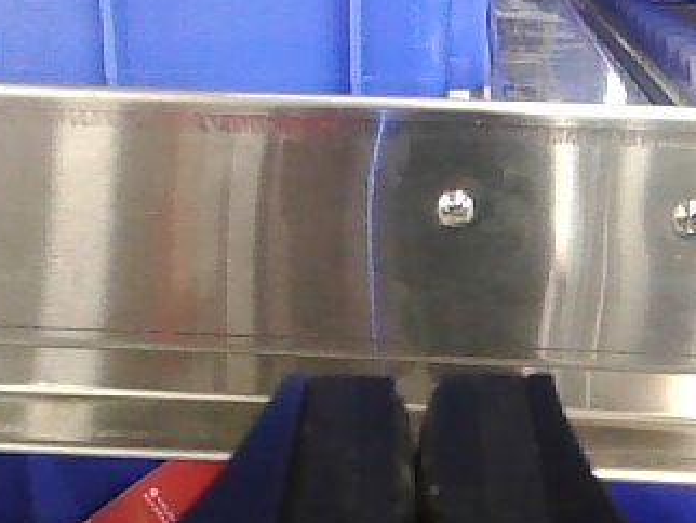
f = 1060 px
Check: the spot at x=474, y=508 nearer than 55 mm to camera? no
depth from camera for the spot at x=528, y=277 ~268 mm
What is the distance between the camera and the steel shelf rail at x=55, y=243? ~280 mm
